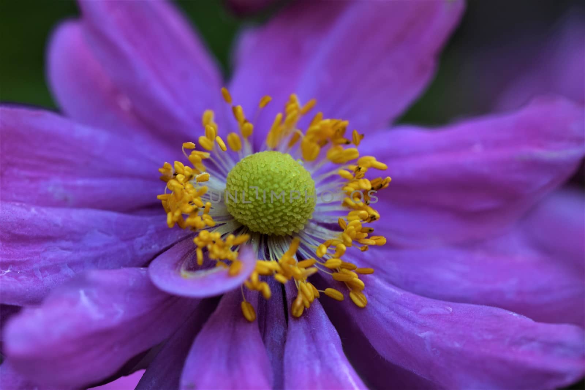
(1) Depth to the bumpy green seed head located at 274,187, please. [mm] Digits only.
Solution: 76
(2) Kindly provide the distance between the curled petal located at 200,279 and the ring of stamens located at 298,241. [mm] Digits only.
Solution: 10
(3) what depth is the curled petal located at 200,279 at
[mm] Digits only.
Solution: 67
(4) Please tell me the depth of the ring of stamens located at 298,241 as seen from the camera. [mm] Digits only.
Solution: 74
